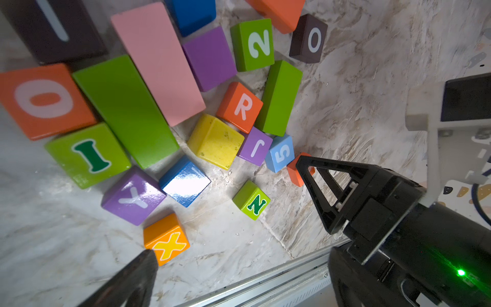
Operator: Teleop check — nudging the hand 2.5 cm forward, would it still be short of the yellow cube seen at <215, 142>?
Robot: Yes
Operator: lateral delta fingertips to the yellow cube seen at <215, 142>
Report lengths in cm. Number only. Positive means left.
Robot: +1.9
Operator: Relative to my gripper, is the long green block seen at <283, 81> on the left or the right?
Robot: right
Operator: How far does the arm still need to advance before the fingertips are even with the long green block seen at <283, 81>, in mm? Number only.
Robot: 106
